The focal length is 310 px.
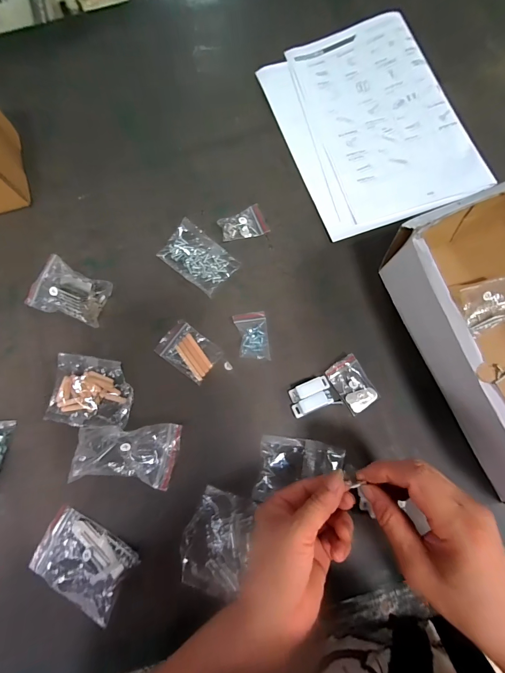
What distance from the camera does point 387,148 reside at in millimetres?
421

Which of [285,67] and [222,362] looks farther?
[285,67]

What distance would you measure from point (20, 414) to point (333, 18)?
2.438ft

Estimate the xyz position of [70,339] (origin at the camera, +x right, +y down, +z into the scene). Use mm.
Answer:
(-223, 4, 387)

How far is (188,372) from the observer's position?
365mm

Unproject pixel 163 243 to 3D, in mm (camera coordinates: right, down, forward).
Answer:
(-114, -120, 403)

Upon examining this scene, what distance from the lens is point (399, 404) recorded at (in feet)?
1.178

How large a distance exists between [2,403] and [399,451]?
45.6cm

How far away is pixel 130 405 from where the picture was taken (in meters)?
0.358

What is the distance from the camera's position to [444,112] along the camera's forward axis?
0.424 meters

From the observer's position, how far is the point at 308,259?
389 millimetres

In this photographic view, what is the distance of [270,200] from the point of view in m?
0.413

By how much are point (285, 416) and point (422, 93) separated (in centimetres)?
47.0

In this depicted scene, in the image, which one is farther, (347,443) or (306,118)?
(306,118)

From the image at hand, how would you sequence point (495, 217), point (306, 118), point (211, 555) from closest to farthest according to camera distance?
1. point (211, 555)
2. point (495, 217)
3. point (306, 118)

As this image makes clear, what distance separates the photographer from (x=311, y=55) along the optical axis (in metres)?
0.454

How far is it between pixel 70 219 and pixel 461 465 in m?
0.556

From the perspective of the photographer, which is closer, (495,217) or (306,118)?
(495,217)

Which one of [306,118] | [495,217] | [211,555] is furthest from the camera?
[306,118]

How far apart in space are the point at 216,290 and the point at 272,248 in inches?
3.55

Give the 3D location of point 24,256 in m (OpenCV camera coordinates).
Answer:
(-0.290, -0.102, 0.401)

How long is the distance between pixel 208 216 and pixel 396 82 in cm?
32.3

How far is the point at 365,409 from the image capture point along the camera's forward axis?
1.157 feet
